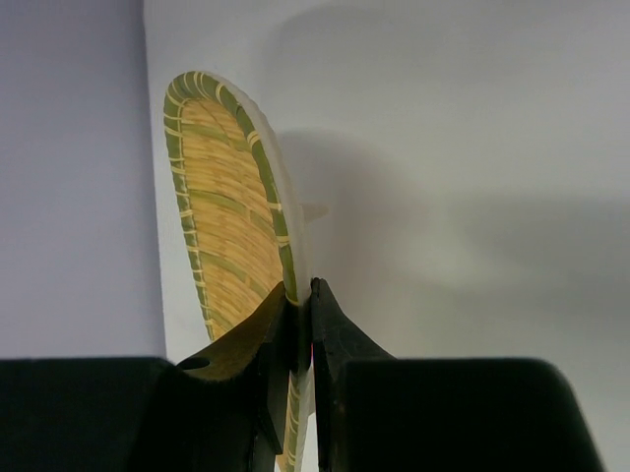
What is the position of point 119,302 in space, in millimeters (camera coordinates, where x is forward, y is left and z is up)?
(490, 250, -81)

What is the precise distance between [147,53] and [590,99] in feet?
1.53

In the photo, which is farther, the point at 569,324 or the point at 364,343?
the point at 569,324

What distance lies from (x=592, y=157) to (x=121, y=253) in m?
0.49

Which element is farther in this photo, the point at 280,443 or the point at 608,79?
the point at 608,79

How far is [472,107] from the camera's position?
0.17 meters

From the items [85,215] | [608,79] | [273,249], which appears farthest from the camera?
[85,215]

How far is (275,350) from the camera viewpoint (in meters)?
0.10

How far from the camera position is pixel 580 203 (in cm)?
14.3

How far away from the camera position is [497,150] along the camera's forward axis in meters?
0.16

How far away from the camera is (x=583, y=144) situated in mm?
141

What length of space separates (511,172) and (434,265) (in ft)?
0.19

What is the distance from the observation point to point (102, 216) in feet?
1.52

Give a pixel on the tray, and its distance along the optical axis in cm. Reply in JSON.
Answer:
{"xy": [230, 226], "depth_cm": 22.1}

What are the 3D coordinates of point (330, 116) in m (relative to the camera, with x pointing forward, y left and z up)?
(0.237, -0.008, 0.074)

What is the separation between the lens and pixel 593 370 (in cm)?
14.6

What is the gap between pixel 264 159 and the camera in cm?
12.7

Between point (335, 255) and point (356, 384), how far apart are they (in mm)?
210
